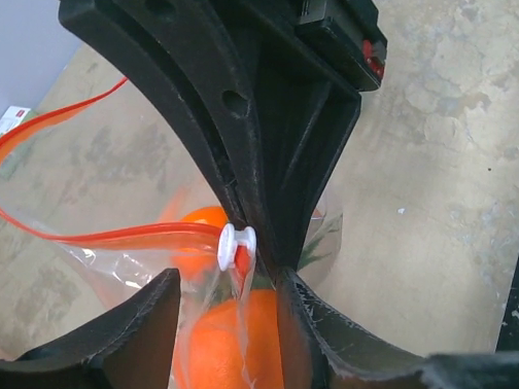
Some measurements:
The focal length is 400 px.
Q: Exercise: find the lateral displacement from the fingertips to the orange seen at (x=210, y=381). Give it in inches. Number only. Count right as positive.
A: -0.3
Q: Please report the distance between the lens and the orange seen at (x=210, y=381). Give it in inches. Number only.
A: 6.2
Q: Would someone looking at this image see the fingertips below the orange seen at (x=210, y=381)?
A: no
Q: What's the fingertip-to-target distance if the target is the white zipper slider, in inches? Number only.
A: 0.8
